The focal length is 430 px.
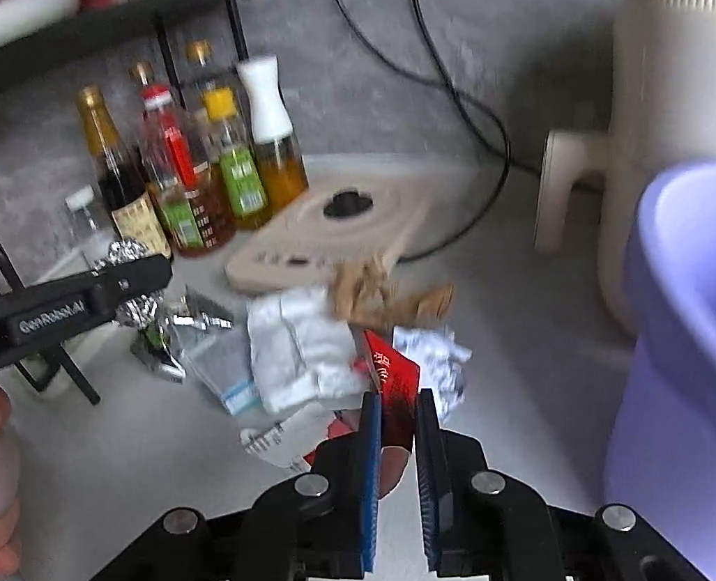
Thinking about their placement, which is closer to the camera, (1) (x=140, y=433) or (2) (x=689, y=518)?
(2) (x=689, y=518)

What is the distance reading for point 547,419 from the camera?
0.826 ft

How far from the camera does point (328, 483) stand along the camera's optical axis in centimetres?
7.7

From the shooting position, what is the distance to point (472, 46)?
0.40 metres

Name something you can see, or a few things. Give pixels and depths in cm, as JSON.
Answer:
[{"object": "red wrapper", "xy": [393, 378], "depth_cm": 12.8}]

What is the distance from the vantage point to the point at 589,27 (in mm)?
324

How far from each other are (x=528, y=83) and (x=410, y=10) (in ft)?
0.50

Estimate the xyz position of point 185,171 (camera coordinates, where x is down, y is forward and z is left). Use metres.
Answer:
(-0.138, 0.457, 0.202)

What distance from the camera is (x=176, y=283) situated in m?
0.48

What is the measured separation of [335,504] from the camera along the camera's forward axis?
0.07 metres

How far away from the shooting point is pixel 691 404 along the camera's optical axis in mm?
83

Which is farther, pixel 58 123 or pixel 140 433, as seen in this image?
pixel 58 123

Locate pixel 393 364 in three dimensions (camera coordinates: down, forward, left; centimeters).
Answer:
(2.3, 12.9, -1.1)

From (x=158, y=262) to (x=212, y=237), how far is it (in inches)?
12.88

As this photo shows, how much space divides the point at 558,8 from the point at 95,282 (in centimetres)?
44.8

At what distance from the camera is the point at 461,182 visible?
19.28 inches

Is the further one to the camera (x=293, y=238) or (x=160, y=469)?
(x=293, y=238)

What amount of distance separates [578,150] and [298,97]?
0.38 metres
